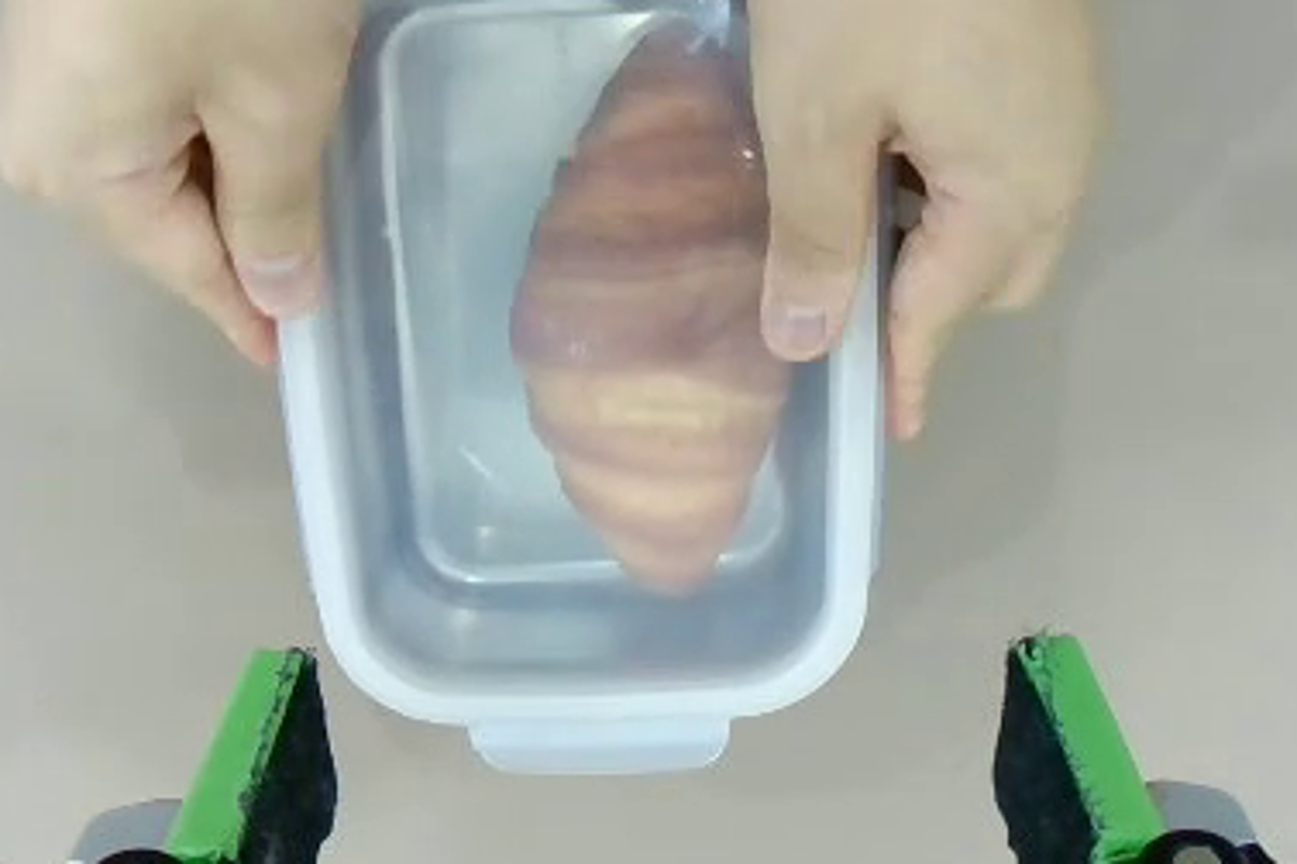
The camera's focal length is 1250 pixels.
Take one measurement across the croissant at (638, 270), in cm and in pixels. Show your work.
True size ≈ 13.3 cm
Edges: (615, 72), (677, 595)
Apparent size = √((677 − 615)² + (595 − 72)²) = 527 px
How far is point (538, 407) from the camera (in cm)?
29.9
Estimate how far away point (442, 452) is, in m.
0.338
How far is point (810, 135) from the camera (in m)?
0.225
